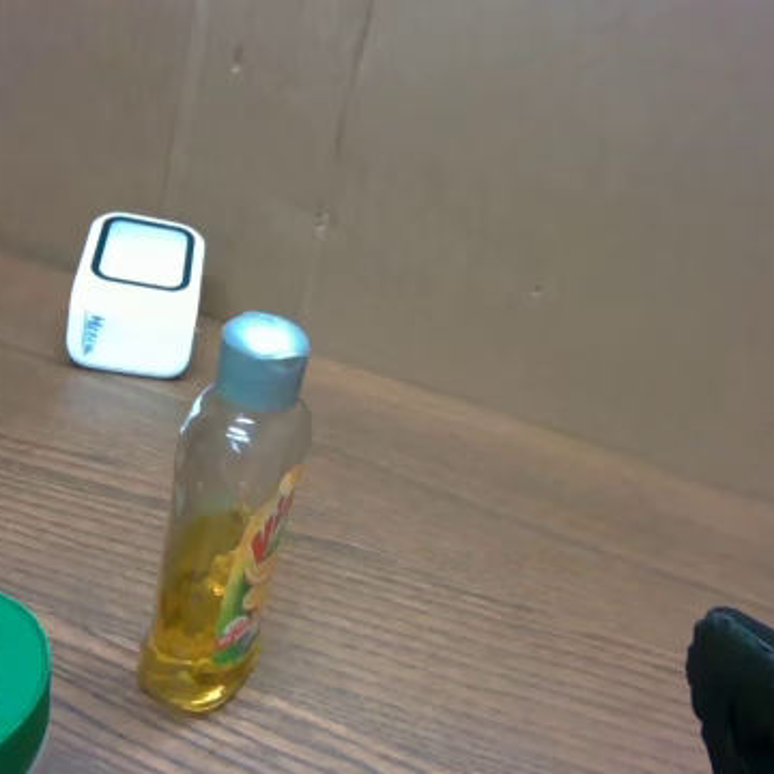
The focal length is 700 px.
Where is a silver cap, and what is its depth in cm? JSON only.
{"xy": [265, 345], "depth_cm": 23.4}
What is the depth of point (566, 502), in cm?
51.9
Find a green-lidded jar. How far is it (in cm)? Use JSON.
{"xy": [22, 658], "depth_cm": 19.3}
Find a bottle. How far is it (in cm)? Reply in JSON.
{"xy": [246, 428], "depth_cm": 23.9}
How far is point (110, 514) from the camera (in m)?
0.382
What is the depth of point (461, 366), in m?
0.632
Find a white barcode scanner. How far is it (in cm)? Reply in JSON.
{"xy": [136, 289], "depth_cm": 51.0}
